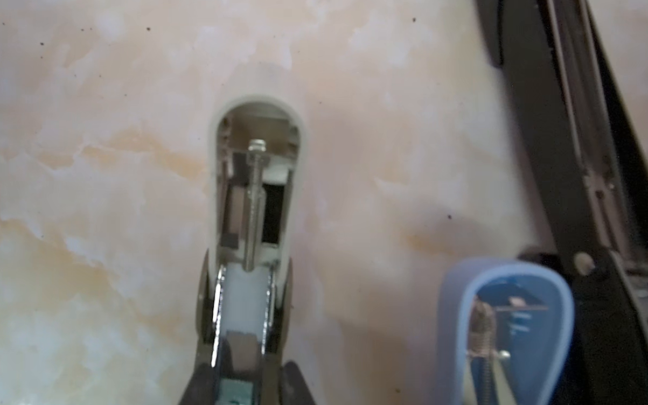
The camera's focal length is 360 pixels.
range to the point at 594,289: 13 cm
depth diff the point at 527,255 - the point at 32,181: 3 cm
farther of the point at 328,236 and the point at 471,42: The point at 471,42
